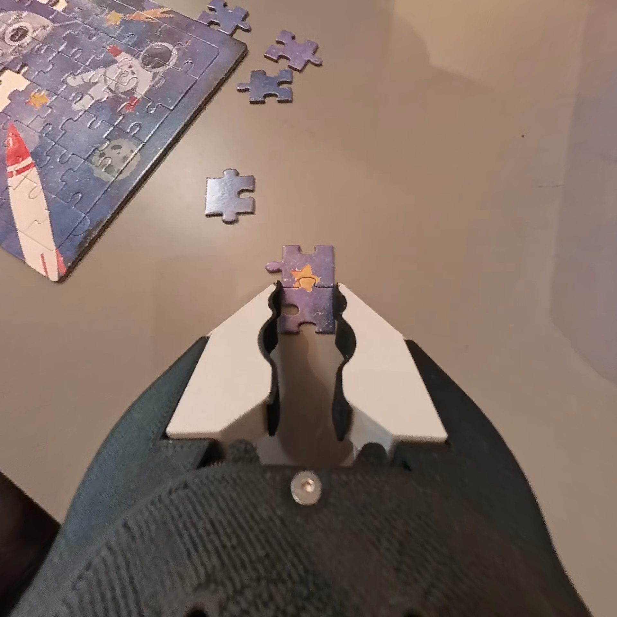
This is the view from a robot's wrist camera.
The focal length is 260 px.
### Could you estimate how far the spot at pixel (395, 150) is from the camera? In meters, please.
0.173

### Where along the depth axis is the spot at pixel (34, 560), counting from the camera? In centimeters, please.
16.2

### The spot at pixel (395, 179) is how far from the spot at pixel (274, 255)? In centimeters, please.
9.3

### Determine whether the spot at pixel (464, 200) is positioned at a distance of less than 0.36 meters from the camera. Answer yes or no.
yes

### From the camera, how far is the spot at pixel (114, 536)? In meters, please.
0.044

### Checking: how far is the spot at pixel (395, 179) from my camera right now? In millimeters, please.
168

